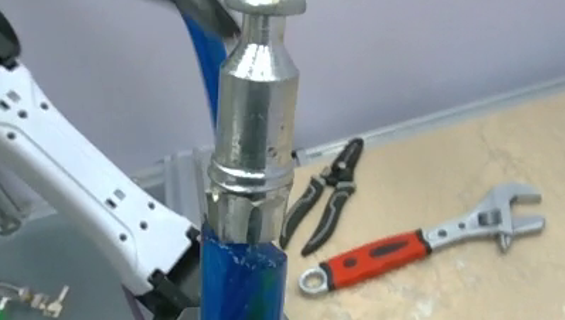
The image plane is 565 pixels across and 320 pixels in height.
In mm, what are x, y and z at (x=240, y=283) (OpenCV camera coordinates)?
(-6, 18, 88)

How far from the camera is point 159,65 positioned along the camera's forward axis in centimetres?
71.0

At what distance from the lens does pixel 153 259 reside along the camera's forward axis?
1.507 feet

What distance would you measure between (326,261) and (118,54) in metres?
0.325

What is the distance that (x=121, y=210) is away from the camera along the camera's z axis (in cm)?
46.0

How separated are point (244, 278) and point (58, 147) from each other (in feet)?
1.304

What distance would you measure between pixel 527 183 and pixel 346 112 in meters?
0.242

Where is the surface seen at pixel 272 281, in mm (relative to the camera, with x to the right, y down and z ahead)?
(-2, 18, 88)

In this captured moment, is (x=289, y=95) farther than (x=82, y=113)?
No

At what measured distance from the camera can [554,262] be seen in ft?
1.895

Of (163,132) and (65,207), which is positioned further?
(163,132)

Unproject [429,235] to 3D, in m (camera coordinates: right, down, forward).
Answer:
(0.146, 0.076, 0.616)

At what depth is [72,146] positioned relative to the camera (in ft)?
1.498

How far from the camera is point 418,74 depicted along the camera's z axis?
77.8 cm

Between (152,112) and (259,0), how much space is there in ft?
2.274

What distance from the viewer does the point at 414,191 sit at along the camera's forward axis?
0.679 metres

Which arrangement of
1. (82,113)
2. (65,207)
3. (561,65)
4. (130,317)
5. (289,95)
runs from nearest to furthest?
(289,95), (65,207), (130,317), (82,113), (561,65)

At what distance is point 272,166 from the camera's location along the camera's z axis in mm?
83

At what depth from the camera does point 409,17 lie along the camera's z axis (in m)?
0.726

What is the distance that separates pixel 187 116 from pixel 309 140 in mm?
163

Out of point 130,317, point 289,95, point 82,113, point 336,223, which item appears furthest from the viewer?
point 82,113

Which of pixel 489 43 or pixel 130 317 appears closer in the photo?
pixel 130 317

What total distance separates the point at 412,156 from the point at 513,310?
225mm
